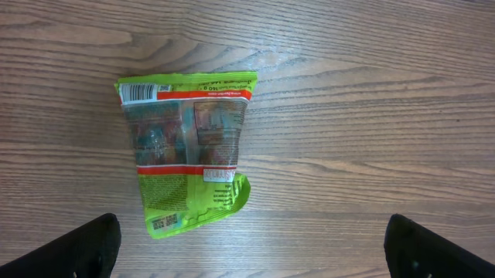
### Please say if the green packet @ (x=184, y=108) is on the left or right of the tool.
Left for the green packet.

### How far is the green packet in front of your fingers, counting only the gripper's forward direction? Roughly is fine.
16 cm.

